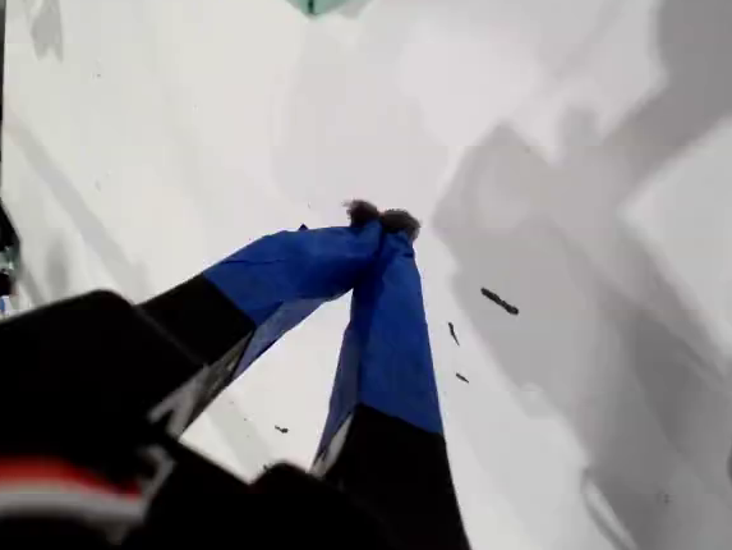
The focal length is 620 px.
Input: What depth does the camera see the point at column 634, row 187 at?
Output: Its depth is about 17.8 centimetres.
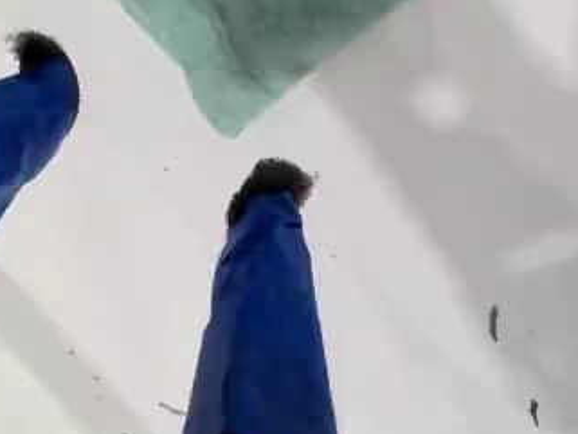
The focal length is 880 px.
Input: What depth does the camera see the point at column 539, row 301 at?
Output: Its depth is about 24.4 centimetres.
